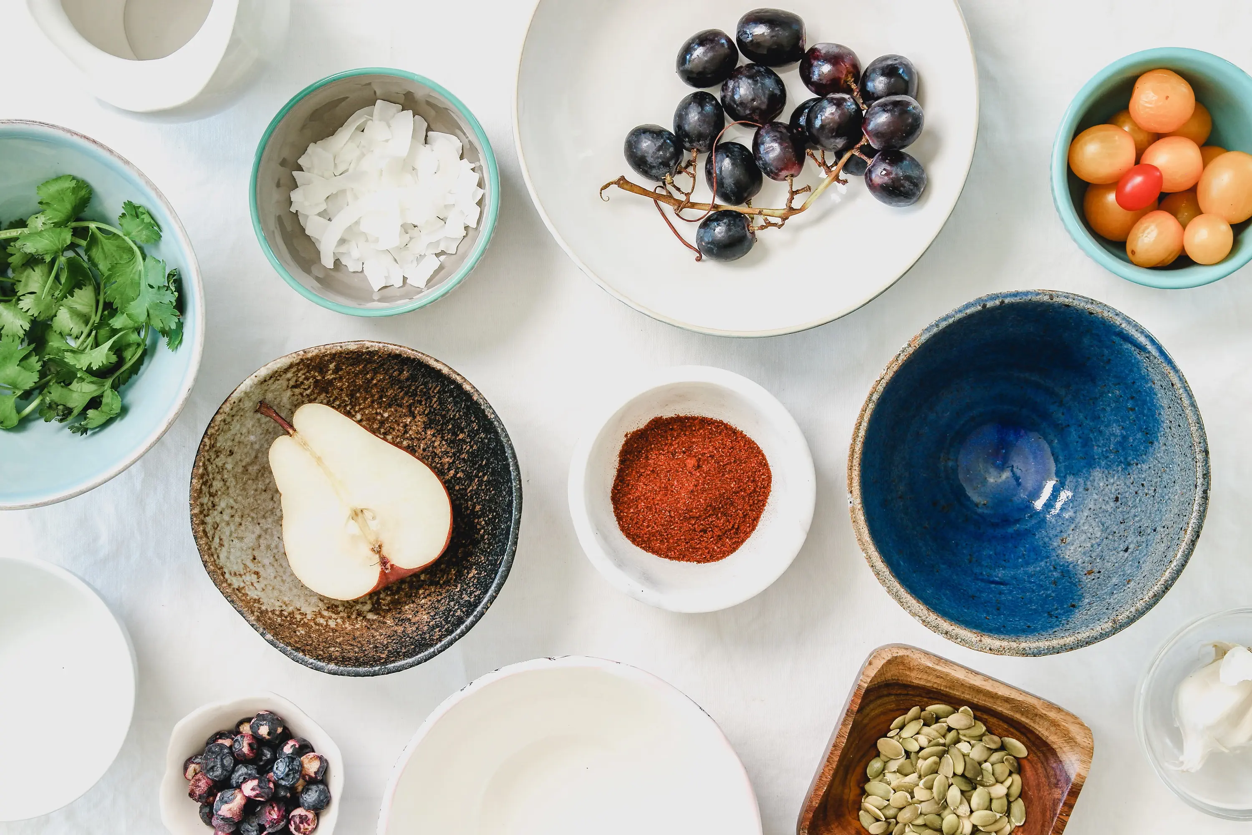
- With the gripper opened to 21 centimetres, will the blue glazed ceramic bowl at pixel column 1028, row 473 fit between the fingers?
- yes
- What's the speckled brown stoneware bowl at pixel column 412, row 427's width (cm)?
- 12.6 centimetres
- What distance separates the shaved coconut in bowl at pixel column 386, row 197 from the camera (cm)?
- 45.9 centimetres
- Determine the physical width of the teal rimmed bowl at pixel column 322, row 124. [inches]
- 3.7 inches
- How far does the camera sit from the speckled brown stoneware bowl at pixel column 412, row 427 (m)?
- 0.477 metres
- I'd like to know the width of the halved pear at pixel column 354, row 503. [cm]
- 6.1 centimetres
